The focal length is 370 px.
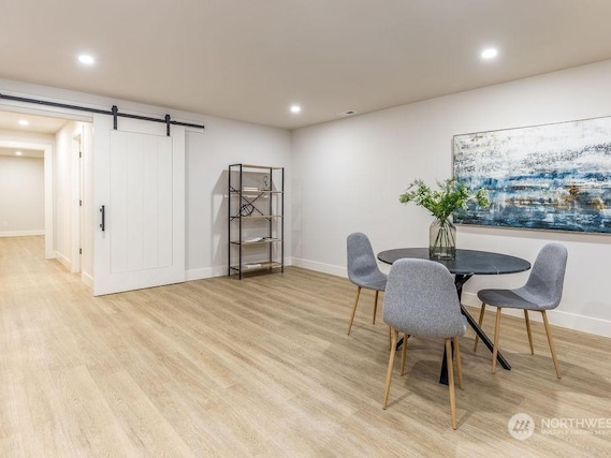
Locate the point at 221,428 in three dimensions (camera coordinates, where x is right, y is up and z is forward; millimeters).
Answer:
(-451, -1072, 1987)

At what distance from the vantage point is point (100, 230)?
4500mm

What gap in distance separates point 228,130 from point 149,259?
2278 mm

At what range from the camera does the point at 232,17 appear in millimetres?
2535

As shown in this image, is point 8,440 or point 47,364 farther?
point 47,364

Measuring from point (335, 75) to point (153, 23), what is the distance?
5.84 ft

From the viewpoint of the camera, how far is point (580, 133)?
3.45 m

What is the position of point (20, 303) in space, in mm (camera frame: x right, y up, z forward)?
(-3256, -847, 4176)

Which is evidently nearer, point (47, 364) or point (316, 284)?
point (47, 364)

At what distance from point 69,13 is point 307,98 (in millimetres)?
2633

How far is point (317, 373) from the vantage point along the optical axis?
2.62m

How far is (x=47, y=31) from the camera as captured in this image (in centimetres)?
272

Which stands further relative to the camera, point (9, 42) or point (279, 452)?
point (9, 42)

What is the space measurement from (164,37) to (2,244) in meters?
8.86

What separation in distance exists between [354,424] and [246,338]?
146 cm

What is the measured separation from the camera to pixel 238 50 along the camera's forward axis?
3094 mm

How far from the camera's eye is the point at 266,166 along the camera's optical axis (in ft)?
19.6

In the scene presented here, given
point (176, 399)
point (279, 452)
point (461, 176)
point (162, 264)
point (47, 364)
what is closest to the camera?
point (279, 452)

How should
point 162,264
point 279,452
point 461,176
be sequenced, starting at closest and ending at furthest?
point 279,452
point 461,176
point 162,264

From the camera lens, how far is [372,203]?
5.37 meters

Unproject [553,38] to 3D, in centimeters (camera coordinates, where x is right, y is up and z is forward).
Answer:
(188, 145, 288)

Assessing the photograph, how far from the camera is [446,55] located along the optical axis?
3203mm

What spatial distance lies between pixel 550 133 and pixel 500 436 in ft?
9.57
